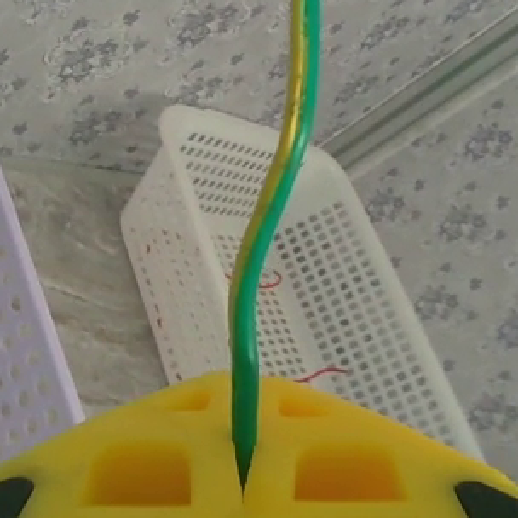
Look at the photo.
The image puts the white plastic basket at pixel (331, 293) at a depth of sixty-three centimetres.
